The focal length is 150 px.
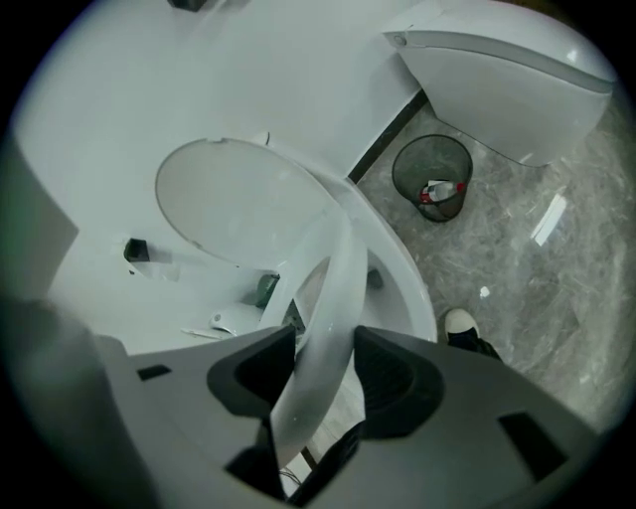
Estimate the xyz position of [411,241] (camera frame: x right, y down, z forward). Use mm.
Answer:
(404, -56, 617)

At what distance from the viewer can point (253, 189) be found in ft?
1.014

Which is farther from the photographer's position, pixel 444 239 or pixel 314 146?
pixel 314 146

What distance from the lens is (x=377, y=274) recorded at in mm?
565

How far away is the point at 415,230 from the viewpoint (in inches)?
23.84

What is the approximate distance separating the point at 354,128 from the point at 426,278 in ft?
2.516

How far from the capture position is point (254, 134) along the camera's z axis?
465 mm

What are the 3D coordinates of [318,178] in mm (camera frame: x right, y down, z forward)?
(-9, -182, 340)

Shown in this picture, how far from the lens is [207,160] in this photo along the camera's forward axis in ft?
0.770

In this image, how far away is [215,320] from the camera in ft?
2.715

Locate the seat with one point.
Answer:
(333, 289)

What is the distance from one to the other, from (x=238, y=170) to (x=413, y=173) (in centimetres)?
73.1

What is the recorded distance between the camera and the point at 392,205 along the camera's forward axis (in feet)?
2.286

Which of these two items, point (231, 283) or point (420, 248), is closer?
point (420, 248)

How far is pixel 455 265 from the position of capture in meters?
0.477

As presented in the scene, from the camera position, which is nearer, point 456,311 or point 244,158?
point 244,158

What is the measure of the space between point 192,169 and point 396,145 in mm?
927

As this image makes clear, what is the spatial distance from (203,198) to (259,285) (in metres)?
0.831
